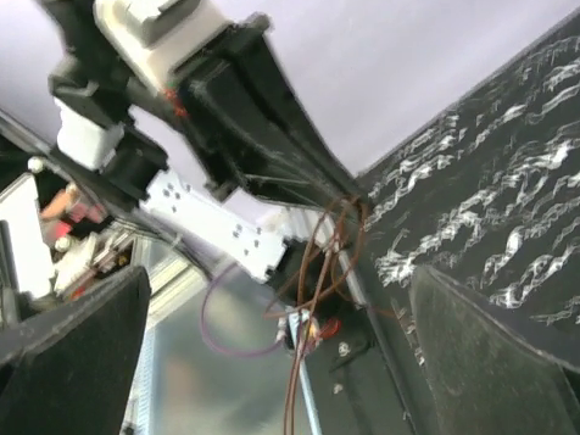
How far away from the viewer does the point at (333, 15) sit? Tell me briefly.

From the viewpoint of this photo, the point at (333, 15) is 78 cm away.

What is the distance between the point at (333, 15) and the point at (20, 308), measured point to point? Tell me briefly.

The distance from the point at (333, 15) to the point at (20, 308) is 69 cm.

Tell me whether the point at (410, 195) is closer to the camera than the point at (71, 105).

no

